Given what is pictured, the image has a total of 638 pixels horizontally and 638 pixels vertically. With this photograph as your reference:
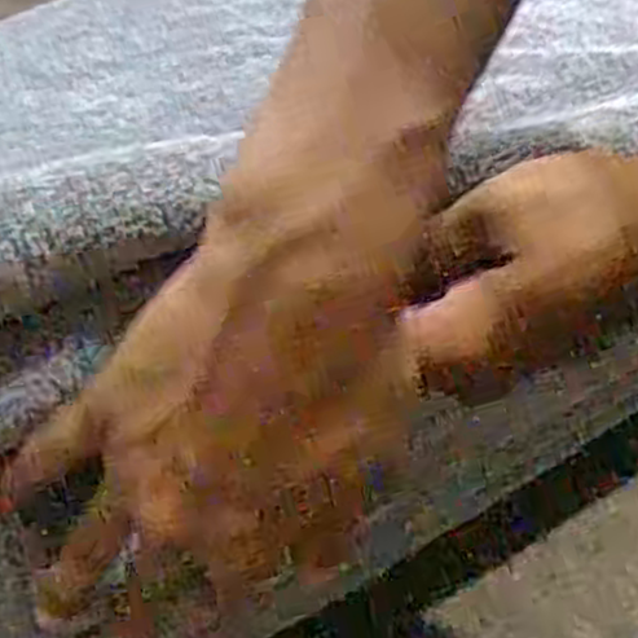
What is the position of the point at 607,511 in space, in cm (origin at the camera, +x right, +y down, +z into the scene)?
(14.6, 9.7, 51.6)

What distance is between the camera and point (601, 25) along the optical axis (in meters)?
0.496

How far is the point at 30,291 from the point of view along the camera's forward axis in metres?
0.298

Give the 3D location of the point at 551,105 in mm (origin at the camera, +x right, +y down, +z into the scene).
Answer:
(97, -89, 423)

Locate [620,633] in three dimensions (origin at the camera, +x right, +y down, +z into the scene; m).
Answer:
(0.139, 0.145, 0.474)

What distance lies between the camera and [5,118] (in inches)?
19.07

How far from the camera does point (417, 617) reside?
19.28 inches

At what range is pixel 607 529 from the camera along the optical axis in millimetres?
512

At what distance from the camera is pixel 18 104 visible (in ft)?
1.619

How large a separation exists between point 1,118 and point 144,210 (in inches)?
8.50

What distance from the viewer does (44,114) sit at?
0.479 metres

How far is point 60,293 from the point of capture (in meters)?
0.303

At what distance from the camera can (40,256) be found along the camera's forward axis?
294 mm

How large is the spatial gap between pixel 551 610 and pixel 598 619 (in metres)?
0.022
